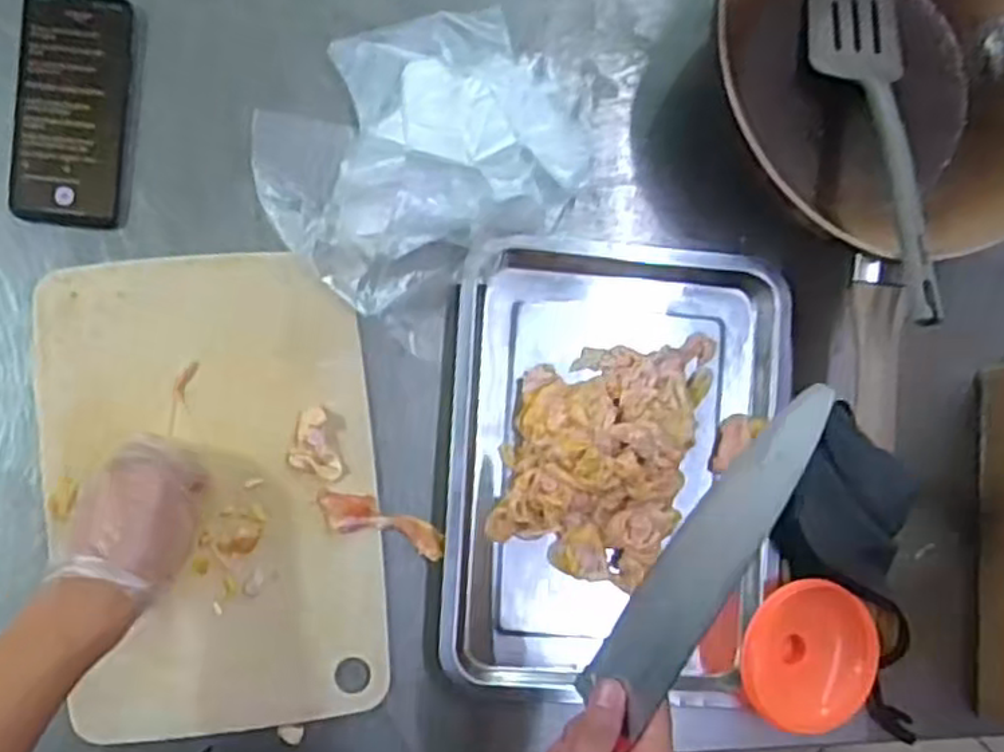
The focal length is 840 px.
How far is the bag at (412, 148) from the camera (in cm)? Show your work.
Opposite edges: (282, 242), (548, 69)
Actual size ≈ 23.3 cm
Size in the image = √((548 - 282)² + (242 - 69)²) = 317 px
Depth = focal length × actual size / size in the image = 840 × 23.3 / 317 = 61.7 cm
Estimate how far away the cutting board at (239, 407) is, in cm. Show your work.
Opposite edges: (212, 255), (212, 737)
Actual size ≈ 35.4 cm
Size in the image = 737 - 255 = 482 px
Depth = focal length × actual size / size in the image = 840 × 35.4 / 482 = 61.7 cm
